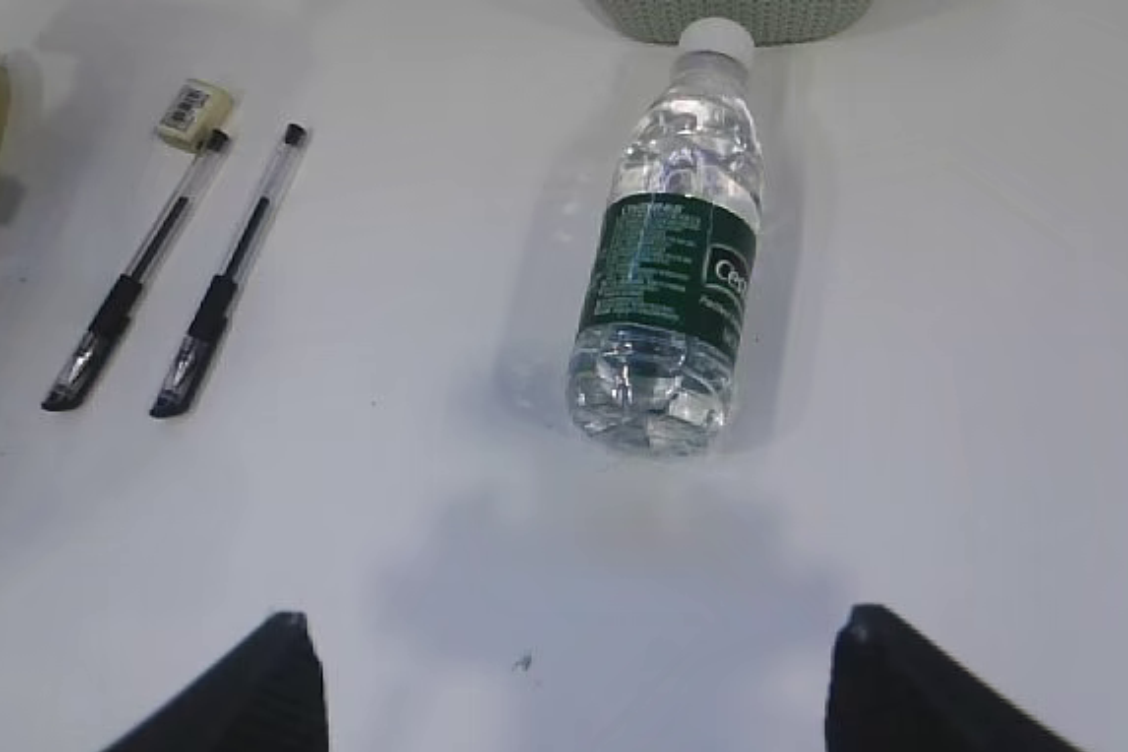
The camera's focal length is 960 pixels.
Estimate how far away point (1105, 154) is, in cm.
39.1
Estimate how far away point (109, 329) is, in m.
0.431
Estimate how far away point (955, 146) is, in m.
0.403
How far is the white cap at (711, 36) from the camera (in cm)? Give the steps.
Real span ~ 3.0 cm
Endpoints: (683, 30), (754, 47)
Span in pixels = sqrt((754 - 683)**2 + (47 - 30)**2) = 73 px
Depth = focal length * real span / span in pixels = 960 * 3.0 / 73 = 39.5 cm
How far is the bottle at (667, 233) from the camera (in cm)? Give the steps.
Real span ~ 5.6 cm
Endpoints: (605, 224), (755, 247)
Span in pixels = sqrt((755 - 605)**2 + (247 - 224)**2) = 152 px
Depth = focal length * real span / span in pixels = 960 * 5.6 / 152 = 35.4 cm
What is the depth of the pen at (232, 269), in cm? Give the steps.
Real span ~ 14.7 cm
Endpoints: (167, 416), (296, 127)
Span in pixels = sqrt((296 - 167)**2 + (416 - 127)**2) = 316 px
Depth = focal length * real span / span in pixels = 960 * 14.7 / 316 = 44.7 cm
